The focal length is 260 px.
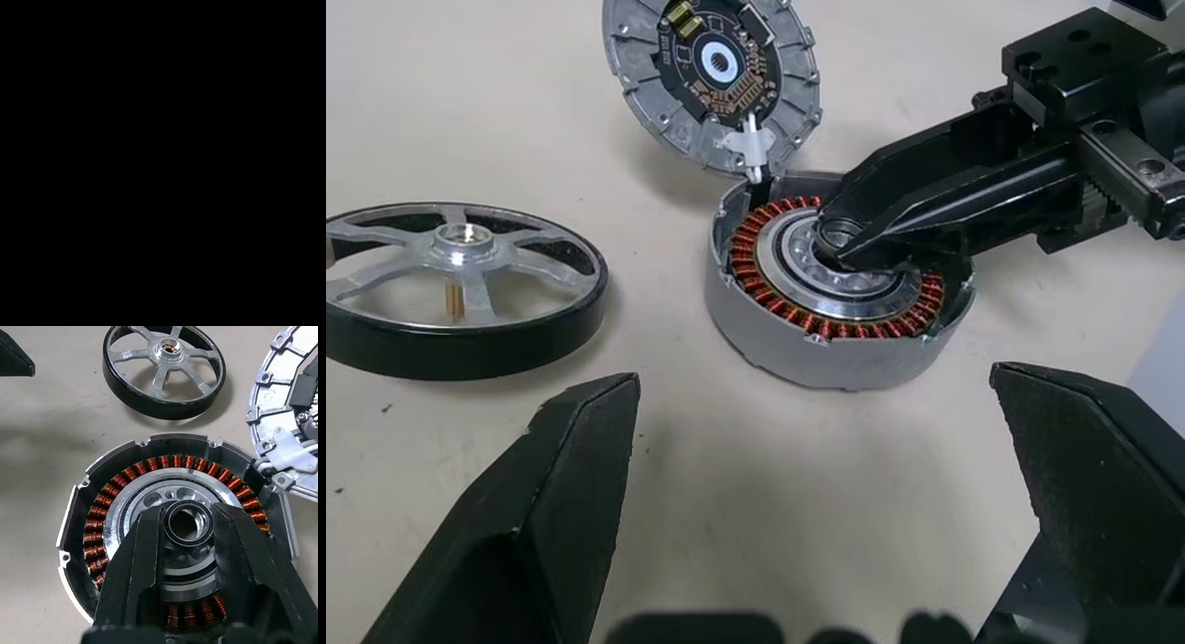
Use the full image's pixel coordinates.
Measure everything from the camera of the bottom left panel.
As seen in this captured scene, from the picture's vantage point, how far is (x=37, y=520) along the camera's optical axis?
0.134m

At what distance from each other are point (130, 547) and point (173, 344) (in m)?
0.148

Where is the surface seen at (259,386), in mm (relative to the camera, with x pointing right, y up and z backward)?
(46, 46, -120)

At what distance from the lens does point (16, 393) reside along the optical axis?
191 mm

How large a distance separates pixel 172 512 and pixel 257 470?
0.043m

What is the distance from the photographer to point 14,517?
0.136 metres

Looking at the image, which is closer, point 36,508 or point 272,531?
point 272,531

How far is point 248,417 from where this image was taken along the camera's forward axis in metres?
0.119

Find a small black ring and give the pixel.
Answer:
(172, 535)

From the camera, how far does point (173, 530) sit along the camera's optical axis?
101 mm

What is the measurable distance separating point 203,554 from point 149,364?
0.148 m

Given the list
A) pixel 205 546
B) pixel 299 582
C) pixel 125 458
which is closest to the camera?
pixel 299 582

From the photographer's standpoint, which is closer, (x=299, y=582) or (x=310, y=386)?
(x=299, y=582)

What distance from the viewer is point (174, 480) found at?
118 millimetres

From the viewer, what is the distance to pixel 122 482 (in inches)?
4.75

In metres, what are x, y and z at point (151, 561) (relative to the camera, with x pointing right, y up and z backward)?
(-0.002, -0.020, -0.067)

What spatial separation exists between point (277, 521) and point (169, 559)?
0.155 feet

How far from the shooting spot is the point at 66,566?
0.317 feet
